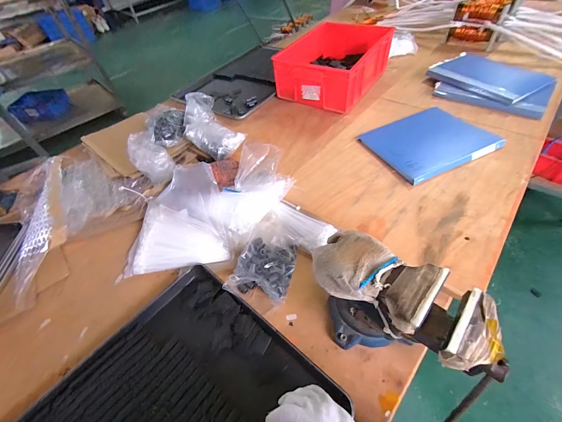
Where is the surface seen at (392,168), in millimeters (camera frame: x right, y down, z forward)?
(301, -114, 718)

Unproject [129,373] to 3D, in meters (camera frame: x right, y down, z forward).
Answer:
(-0.260, 0.279, 0.456)

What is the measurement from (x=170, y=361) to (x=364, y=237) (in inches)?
15.81

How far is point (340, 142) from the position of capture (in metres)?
0.800

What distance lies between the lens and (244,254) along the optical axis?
1.852 feet

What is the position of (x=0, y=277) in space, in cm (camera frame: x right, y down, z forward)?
(-59.5, 14.1, 56.5)

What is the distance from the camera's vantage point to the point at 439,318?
1.258ft

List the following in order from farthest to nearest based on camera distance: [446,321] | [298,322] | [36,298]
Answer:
[36,298] → [298,322] → [446,321]

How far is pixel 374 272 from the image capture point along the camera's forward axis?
0.399 m

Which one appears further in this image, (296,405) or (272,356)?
(272,356)

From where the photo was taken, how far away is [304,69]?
2.918 ft

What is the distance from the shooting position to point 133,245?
63.7cm

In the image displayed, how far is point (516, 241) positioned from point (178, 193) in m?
1.474

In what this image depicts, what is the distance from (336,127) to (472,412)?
1033 millimetres

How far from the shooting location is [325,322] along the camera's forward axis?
49.7 cm

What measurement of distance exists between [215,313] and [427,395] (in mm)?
894

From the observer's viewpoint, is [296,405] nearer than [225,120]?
Yes

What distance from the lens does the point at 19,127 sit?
1969 millimetres

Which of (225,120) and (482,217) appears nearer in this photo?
(482,217)

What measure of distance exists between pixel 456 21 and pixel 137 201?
145.1 centimetres

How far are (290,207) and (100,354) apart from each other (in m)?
0.473

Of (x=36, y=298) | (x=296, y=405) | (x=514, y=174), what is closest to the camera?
(x=296, y=405)

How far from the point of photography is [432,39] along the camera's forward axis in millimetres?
1206
